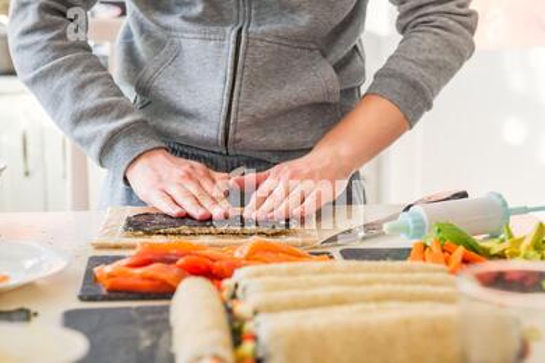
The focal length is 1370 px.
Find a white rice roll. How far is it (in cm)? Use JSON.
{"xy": [338, 282], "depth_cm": 112.0}
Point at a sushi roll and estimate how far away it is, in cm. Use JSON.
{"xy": [336, 286], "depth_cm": 110.7}
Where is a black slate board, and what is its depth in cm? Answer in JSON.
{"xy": [151, 362], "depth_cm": 106.7}
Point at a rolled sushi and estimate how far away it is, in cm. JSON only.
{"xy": [201, 339], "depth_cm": 101.0}
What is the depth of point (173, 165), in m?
1.645
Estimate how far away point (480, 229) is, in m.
1.465
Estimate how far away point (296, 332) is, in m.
1.007
